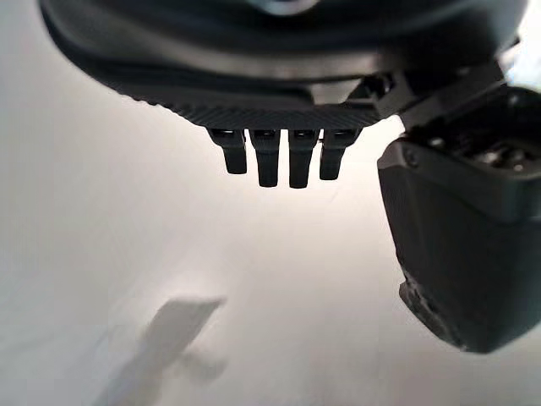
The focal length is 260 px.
sensor-to-point (491, 300) distance (meters):
0.06
point (368, 60)-point (455, 333) closer to camera:
point (368, 60)
viewer distance to point (454, 279) (meters):
0.07
point (492, 290) z-depth (meters):
0.06
camera range to point (270, 116) (meters):
0.07
